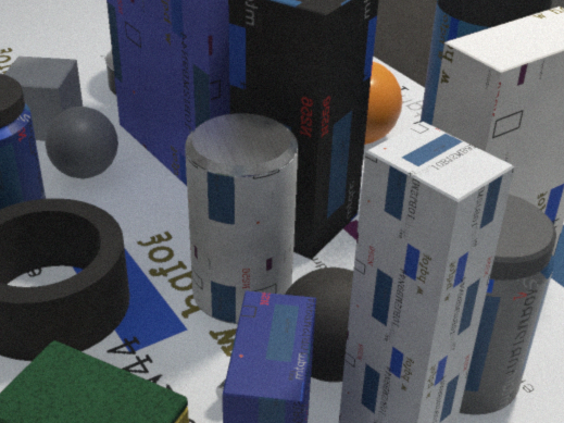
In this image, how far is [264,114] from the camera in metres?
0.546

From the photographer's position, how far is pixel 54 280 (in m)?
0.566

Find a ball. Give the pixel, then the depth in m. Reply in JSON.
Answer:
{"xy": [82, 142], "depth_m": 0.628}

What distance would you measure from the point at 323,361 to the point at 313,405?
0.119 ft

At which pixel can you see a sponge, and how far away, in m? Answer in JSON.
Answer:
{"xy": [86, 417], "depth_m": 0.425}

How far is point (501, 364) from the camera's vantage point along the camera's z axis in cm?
45.3

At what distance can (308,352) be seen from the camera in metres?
0.395

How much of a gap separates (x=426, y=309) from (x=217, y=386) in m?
0.165

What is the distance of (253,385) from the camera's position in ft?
1.238

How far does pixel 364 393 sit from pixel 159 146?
327mm

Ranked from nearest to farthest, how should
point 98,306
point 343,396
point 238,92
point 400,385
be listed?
point 400,385 < point 343,396 < point 98,306 < point 238,92

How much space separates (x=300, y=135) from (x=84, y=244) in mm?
163

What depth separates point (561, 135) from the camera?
52.3 centimetres

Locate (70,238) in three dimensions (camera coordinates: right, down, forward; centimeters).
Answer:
(-14.4, 1.8, 56.2)

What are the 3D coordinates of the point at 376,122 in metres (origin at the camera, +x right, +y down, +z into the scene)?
(0.076, -0.072, 0.678)

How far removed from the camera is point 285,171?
47.7cm

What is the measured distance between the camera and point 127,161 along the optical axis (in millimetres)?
687

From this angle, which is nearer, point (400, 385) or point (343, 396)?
point (400, 385)

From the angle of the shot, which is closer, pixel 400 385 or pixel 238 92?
pixel 400 385

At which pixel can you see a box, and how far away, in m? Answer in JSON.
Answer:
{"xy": [268, 384], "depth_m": 0.378}
